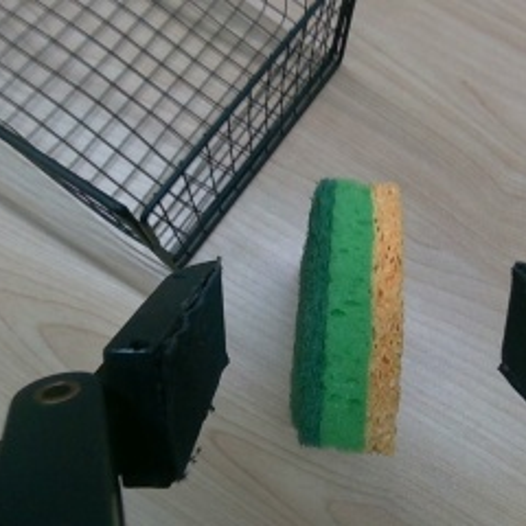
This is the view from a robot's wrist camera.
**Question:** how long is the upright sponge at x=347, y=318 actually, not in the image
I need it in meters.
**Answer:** About 0.07 m.

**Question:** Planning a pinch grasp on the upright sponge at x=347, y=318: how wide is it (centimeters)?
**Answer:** About 3 cm.

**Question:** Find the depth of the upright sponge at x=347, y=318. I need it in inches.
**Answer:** About 5 in.

